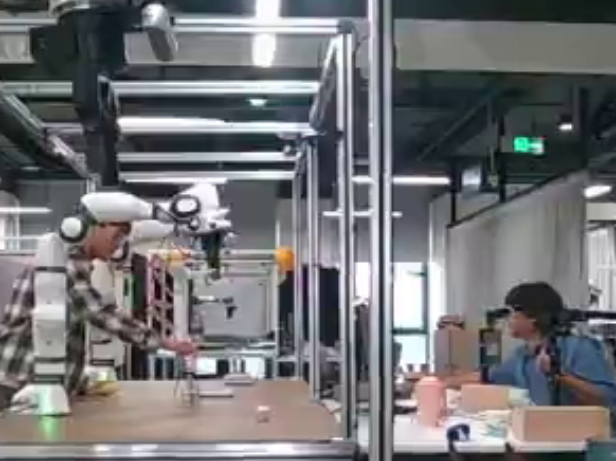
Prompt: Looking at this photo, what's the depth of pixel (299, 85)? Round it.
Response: 304 centimeters

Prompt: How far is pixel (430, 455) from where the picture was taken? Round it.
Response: 224 centimeters

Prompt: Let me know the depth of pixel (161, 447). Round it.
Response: 224 centimeters

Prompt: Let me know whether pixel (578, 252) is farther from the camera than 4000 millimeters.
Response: yep

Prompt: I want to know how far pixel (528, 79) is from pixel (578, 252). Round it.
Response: 137 centimeters

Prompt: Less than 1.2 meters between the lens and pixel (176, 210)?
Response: nope

